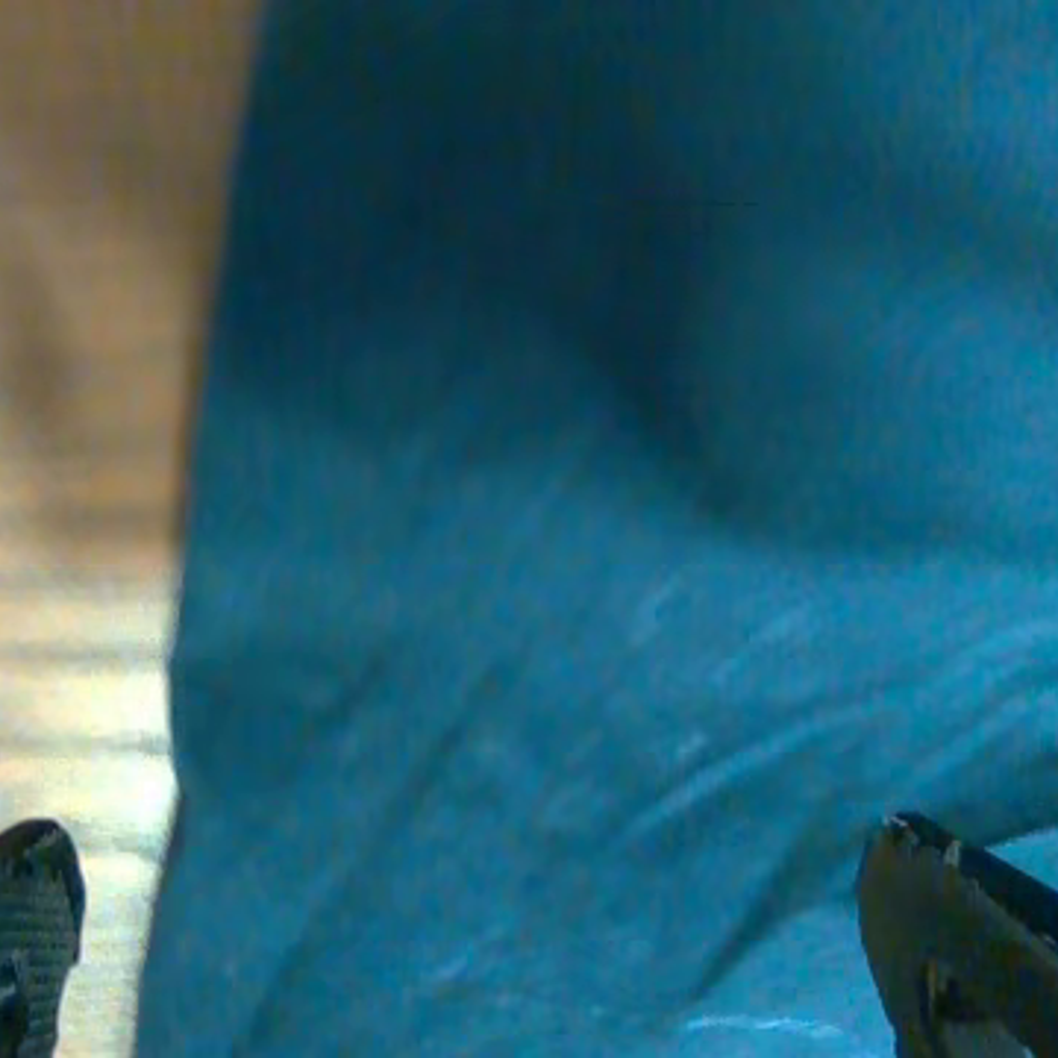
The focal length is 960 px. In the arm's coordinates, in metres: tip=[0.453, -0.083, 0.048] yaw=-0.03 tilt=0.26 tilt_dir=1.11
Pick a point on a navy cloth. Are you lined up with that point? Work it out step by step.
Navy cloth: pixel (803, 454)
Spot straight below the gripper: (430, 671)
Error right in the image ~ 0.057 m
Error up in the image ~ 0.034 m
Image right, in the arm's axes = (cos(yaw), sin(yaw)) = (cos(-0.03), sin(-0.03)) = (1.000, -0.030)
Image up, in the arm's axes = (-sin(yaw), cos(yaw)) = (0.030, 1.000)
Move = error right * image right + error up * image up = 0.057 * (1.000, -0.030) + 0.034 * (0.030, 1.000) = (0.058, 0.032) m
New position = tip + move = (0.453, -0.083) + (0.058, 0.032) = (0.511, -0.051) m
Length of the move = sqrt(0.058**2 + 0.032**2) = 0.066 m
Lined up (within 0.02 m)? 0.066 >= 0.02, so no
